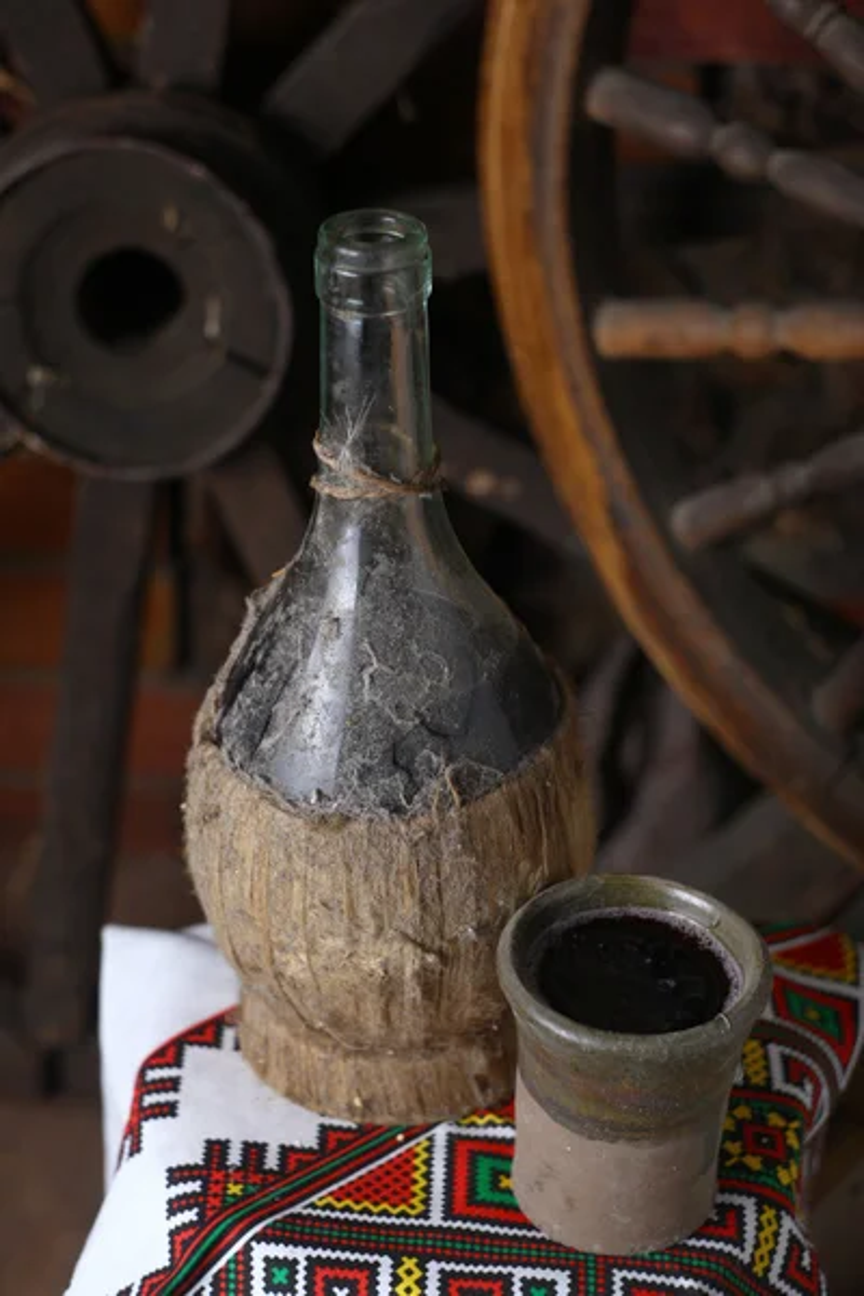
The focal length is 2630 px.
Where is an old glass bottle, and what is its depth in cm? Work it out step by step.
Position in the image: (381, 582)
Opposite edges: (372, 210), (385, 815)
Span in pixels = sqrt((385 - 372)^2 + (815 - 210)^2) = 605 px
Physical span: about 20.2 cm
Depth = focal length * physical span / span in pixels = 2630 * 20.2 / 605 = 87.8 cm
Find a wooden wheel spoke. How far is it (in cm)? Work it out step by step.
Position in the image: (87, 754)
Opposite edges: (52, 1044), (117, 482)
Span in pixels = sqrt((117 - 52)^2 + (1044 - 482)^2) = 566 px
Physical span: about 28.0 cm
Depth = focal length * physical span / span in pixels = 2630 * 28.0 / 566 = 130.1 cm
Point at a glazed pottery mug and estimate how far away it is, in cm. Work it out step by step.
Position in the image: (625, 1083)
Opposite edges: (608, 1251), (638, 880)
Span in pixels = sqrt((638 - 608)^2 + (1251 - 880)^2) = 372 px
Physical span: about 12.1 cm
Depth = focal length * physical span / span in pixels = 2630 * 12.1 / 372 = 85.5 cm
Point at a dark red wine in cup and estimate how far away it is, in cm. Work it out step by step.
Position in the image: (636, 973)
Opposite edges: (538, 966), (735, 979)
Span in pixels = sqrt((735 - 538)^2 + (979 - 966)^2) = 197 px
Physical span: about 6.4 cm
Depth = focal length * physical span / span in pixels = 2630 * 6.4 / 197 = 85.4 cm
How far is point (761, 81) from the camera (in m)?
1.334
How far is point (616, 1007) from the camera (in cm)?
84.8
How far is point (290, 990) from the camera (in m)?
0.896
